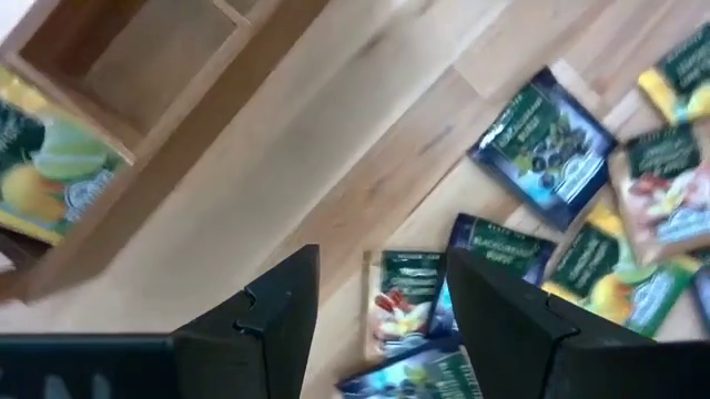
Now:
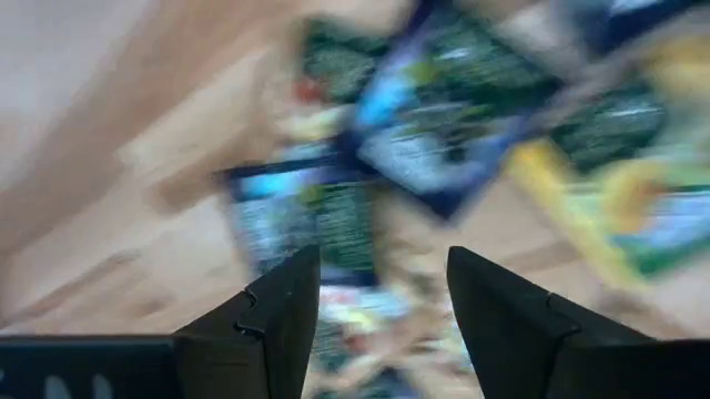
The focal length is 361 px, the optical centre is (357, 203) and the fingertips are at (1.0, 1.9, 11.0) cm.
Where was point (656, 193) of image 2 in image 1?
[627, 290]
